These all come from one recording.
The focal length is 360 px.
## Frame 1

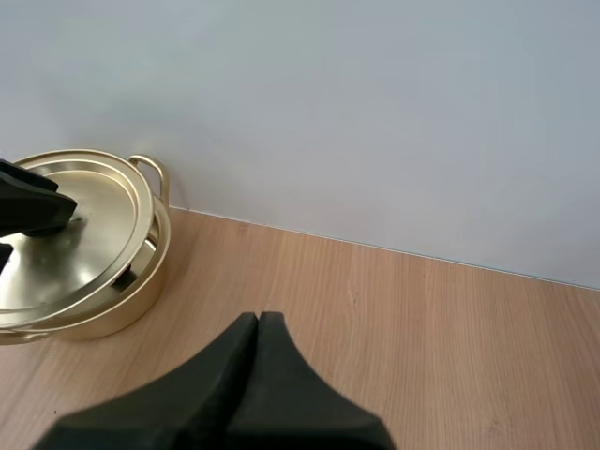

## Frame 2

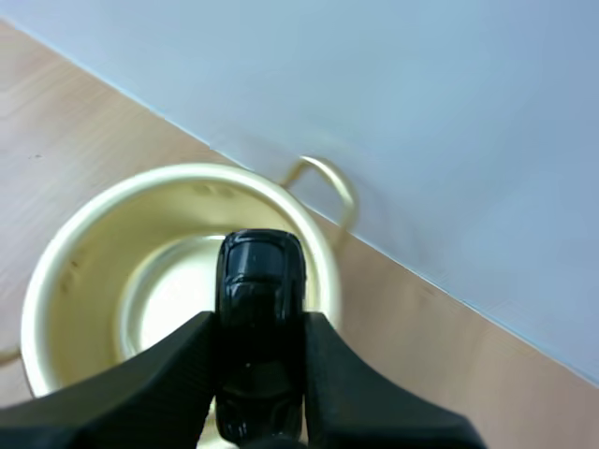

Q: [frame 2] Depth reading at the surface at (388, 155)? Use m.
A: 0.190m.
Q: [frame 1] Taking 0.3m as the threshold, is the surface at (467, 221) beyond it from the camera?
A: Yep.
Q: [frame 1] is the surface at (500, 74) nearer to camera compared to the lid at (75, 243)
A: Yep.
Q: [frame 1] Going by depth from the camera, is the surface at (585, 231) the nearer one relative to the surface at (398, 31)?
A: Nope.
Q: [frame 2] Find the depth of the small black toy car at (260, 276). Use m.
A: 0.106m.
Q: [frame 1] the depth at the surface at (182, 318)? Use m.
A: 0.357m.
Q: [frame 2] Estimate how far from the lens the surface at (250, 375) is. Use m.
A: 0.107m.
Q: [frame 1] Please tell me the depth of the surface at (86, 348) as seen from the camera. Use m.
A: 0.334m.
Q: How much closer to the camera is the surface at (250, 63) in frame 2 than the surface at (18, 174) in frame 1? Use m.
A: 0.063m.
